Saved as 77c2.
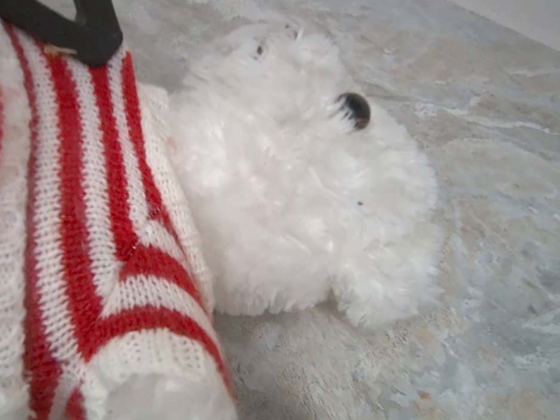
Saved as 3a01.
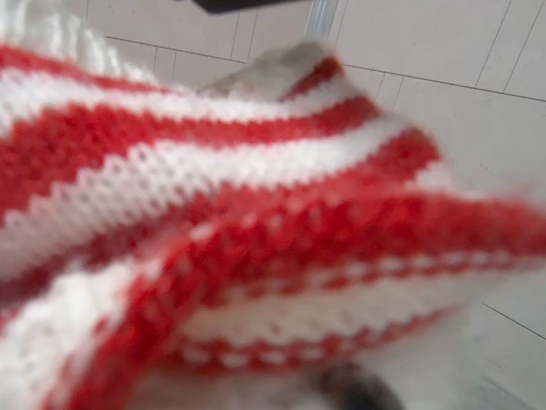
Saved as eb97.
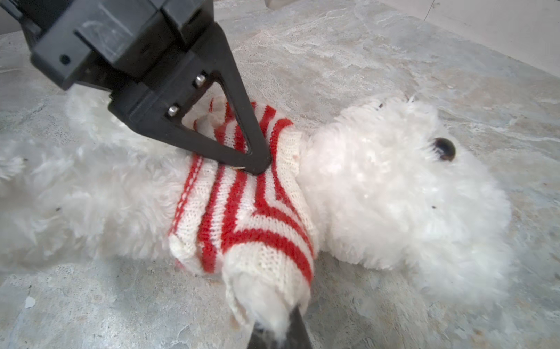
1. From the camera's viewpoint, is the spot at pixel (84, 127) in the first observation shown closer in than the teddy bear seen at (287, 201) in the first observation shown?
yes
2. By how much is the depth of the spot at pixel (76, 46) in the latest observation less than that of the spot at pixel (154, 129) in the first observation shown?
5 cm
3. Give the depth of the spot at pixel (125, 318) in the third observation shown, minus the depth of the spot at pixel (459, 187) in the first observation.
-15 cm
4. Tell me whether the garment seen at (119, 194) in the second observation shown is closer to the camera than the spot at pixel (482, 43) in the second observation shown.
yes
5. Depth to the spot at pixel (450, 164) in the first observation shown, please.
33 cm
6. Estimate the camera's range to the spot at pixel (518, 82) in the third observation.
37 cm
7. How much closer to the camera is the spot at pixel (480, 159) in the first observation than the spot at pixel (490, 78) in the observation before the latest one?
32 cm
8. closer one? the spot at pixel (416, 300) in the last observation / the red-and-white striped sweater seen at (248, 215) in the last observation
the red-and-white striped sweater seen at (248, 215) in the last observation
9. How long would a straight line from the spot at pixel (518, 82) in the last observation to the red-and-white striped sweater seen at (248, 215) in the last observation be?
47 cm
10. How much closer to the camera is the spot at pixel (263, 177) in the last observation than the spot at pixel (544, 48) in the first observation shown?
35 cm
